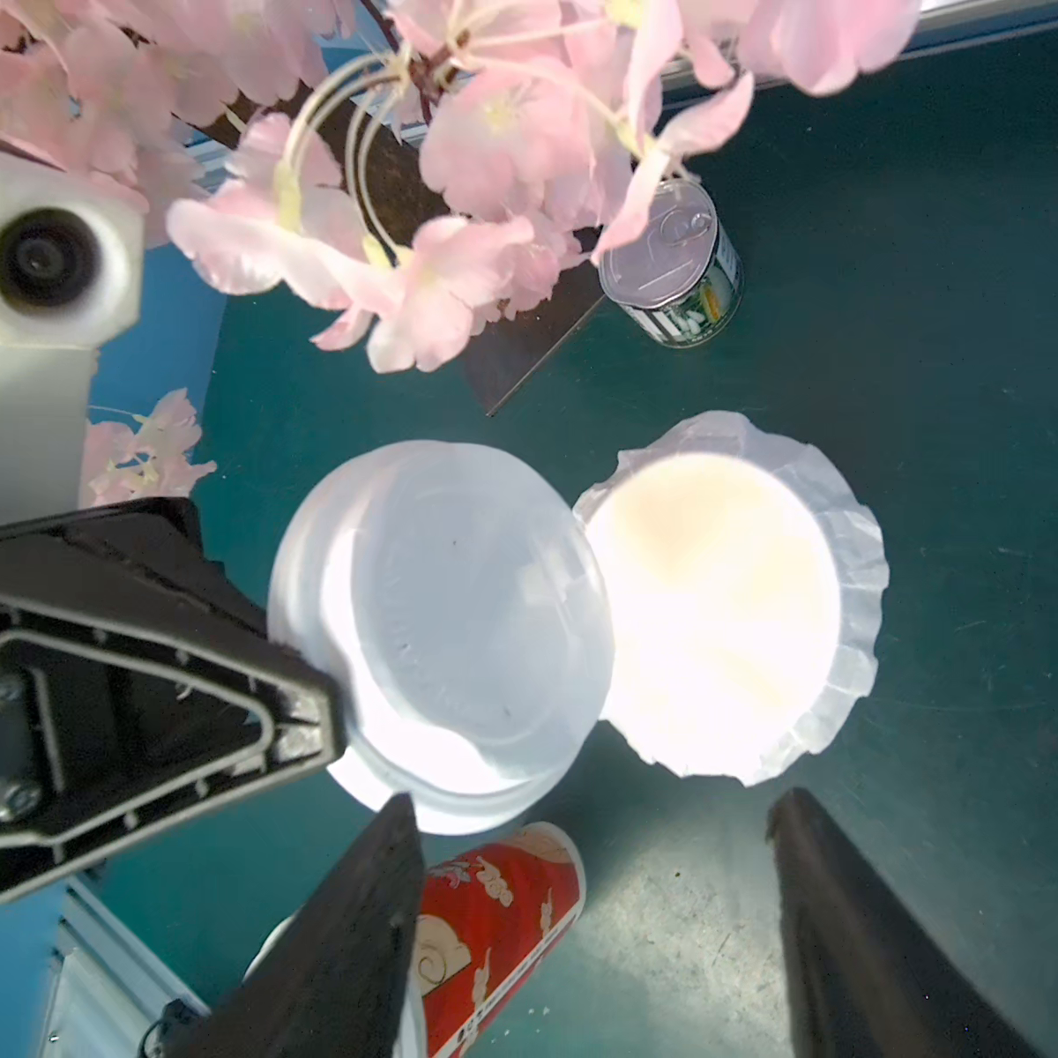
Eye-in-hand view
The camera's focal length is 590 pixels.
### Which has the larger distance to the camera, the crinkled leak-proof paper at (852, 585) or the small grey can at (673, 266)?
the small grey can

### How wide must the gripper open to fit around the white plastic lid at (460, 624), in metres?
about 0.066 metres

